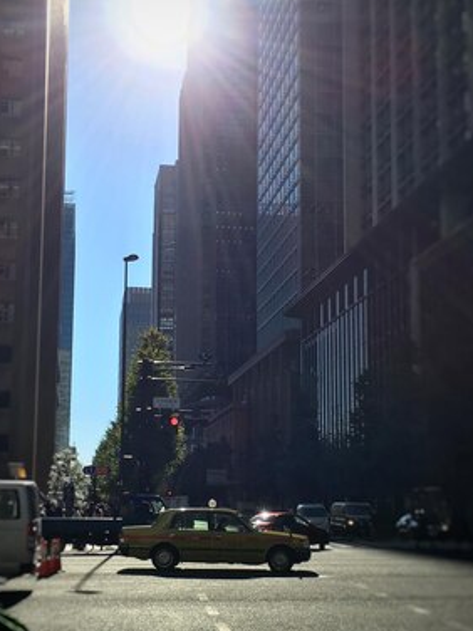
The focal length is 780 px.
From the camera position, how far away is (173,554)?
13.4 metres

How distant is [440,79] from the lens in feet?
6.05

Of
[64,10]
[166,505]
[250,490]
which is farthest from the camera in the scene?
[250,490]

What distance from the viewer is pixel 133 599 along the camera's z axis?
498 cm

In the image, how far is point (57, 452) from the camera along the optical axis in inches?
113

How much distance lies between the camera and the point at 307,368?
285cm

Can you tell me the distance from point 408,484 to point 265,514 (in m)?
30.3

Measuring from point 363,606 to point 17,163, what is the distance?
1.74 m

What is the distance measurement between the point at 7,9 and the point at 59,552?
6.39 ft

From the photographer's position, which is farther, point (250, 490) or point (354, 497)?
point (250, 490)

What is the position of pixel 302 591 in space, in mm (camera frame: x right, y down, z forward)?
(306, 1267, 3503)

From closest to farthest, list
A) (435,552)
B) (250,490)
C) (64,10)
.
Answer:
(435,552), (64,10), (250,490)

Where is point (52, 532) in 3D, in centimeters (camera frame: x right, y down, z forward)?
(-69, 81, 283)

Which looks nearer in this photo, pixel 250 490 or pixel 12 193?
pixel 12 193

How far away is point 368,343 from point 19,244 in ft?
3.26

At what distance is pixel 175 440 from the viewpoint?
65.6 m

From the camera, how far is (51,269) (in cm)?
238

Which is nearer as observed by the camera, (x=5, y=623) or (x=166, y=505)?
(x=5, y=623)

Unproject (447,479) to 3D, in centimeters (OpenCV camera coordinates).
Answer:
(47, 37, 176)

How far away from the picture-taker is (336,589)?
9.81 feet

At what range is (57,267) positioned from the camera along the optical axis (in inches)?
97.4

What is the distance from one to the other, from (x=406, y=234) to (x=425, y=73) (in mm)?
366

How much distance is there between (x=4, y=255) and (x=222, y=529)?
13920mm
